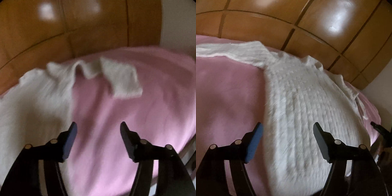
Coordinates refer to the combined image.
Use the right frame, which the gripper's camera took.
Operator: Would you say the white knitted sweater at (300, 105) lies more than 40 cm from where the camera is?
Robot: No.
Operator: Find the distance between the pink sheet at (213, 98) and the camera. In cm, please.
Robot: 13.4 cm.
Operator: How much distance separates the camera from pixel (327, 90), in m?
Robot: 0.347 m.
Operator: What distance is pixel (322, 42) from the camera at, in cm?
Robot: 48.6 cm.
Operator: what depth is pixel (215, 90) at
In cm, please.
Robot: 14.5 cm.
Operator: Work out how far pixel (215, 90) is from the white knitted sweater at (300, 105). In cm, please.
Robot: 19.9 cm.
